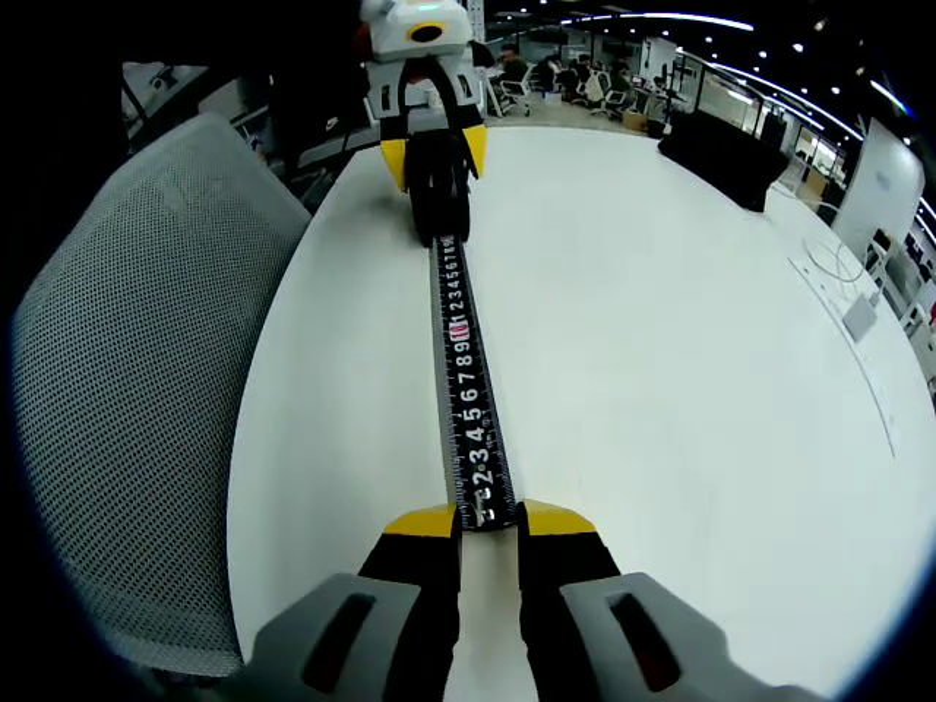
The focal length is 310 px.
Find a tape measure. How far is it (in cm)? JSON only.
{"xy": [476, 457], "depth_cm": 13.1}
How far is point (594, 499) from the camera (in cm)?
12.4
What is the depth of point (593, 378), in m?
0.16
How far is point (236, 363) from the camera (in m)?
0.20
